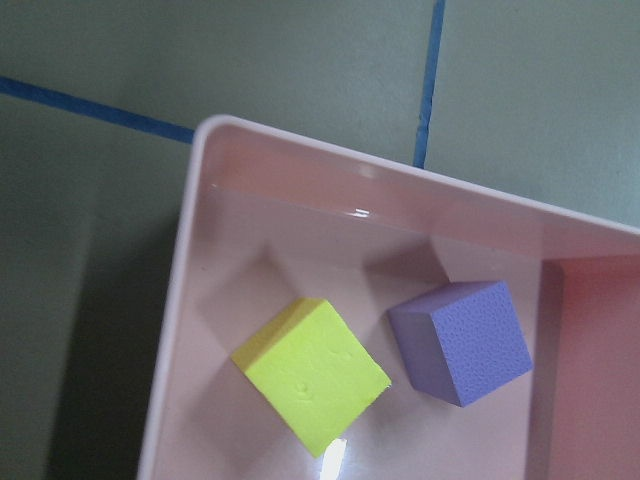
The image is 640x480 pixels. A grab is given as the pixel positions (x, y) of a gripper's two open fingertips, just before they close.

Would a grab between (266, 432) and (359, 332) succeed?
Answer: Yes

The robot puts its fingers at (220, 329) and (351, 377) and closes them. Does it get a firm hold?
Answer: No

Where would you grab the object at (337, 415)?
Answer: [[252, 417], [352, 324]]

